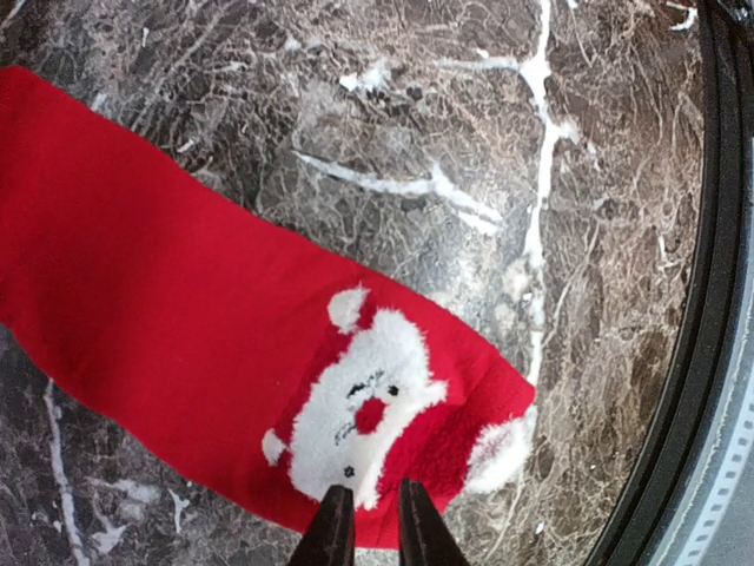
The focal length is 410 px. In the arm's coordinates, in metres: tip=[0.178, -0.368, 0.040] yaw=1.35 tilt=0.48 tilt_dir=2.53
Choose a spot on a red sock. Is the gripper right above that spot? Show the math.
Red sock: at (278, 370)
Going straight down, the gripper lands at: (359, 458)
Offset right in the image ≈ -0.023 m
Offset up in the image ≈ 0.029 m
Image right, in the arm's axes = (cos(yaw), sin(yaw)) = (cos(1.35), sin(1.35)) = (0.219, 0.976)
Image up, in the arm's axes = (-sin(yaw), cos(yaw)) = (-0.976, 0.219)
Move = offset right × image right + offset up × image up = -0.023 × (0.219, 0.976) + 0.029 × (-0.976, 0.219) = (-0.033, -0.016) m
New position = tip + move = (0.178, -0.368) + (-0.033, -0.016) = (0.145, -0.384) m
Distance to move = √((-0.033)² + (-0.016)²) = 0.037 m
Lined up (within 0.02 m)? 0.037 ≥ 0.02, so no
